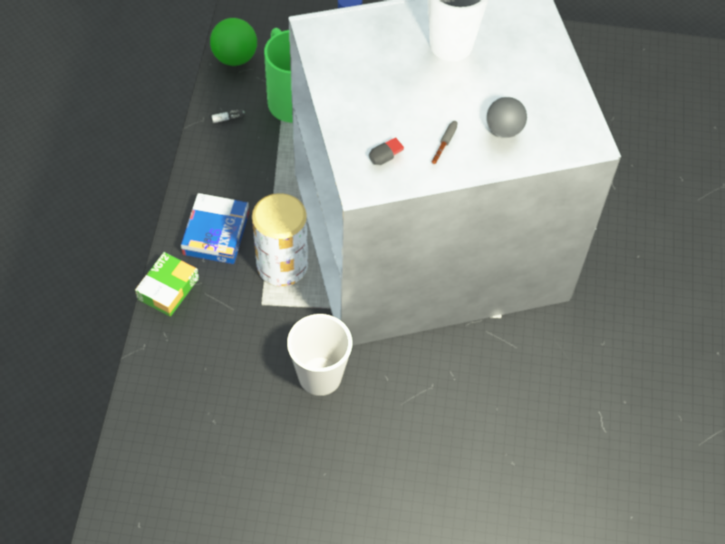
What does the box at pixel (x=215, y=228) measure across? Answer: 0.07 meters.
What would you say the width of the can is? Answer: 0.06 meters.
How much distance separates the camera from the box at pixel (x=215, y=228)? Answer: 1.59 meters.
